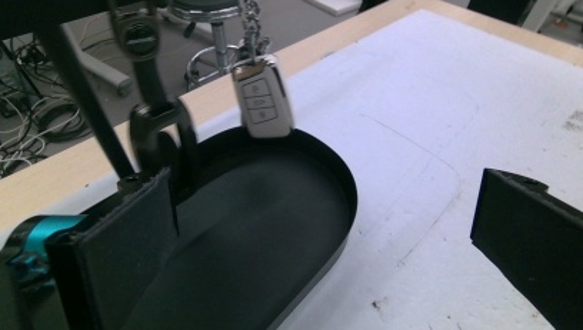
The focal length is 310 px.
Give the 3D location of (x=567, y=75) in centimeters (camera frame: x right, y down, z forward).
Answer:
(39.4, -12.8, 43.6)

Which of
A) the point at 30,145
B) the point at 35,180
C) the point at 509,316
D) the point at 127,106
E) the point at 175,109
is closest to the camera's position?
the point at 175,109

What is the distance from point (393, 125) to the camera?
35.3cm

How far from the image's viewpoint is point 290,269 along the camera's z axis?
237 mm

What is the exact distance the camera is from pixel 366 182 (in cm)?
29.7

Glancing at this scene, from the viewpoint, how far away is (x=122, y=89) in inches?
53.31

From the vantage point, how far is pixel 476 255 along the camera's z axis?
25.1 cm

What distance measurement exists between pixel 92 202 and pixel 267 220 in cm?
15.7

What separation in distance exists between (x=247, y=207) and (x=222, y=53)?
113.1 centimetres

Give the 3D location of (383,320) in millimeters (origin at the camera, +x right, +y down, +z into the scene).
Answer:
(65, 109, 217)

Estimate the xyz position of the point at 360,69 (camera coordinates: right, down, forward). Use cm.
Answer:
(9.6, -13.2, 42.7)

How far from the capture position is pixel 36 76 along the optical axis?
4.673 ft

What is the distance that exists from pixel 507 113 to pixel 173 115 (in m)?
0.385

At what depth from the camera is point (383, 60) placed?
44.4 centimetres

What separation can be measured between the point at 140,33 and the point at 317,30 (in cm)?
195.5

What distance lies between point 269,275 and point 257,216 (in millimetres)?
52

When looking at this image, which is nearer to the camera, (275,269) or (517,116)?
(275,269)

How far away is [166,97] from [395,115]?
0.885 feet

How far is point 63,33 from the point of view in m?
0.136

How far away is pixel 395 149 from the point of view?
327mm

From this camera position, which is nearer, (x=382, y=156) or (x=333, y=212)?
(x=333, y=212)

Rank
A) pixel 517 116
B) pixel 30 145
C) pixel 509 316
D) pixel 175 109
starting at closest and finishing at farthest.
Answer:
pixel 175 109, pixel 509 316, pixel 517 116, pixel 30 145

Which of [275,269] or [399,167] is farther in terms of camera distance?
[399,167]
